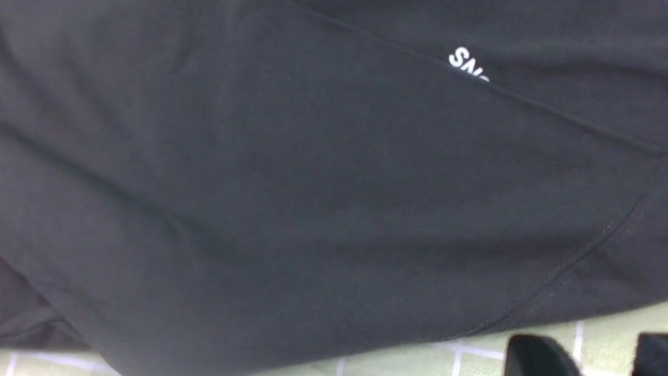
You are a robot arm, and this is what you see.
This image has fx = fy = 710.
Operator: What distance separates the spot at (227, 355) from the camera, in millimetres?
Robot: Around 312 mm.
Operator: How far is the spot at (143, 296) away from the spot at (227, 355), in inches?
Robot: That's roughly 1.9 in.
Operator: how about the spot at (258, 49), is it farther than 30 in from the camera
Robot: no
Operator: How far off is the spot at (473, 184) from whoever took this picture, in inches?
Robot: 12.7 in from the camera.
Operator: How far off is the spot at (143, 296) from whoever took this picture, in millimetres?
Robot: I'd estimate 321 mm.
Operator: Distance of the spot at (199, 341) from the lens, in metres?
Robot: Depth: 0.314 m.
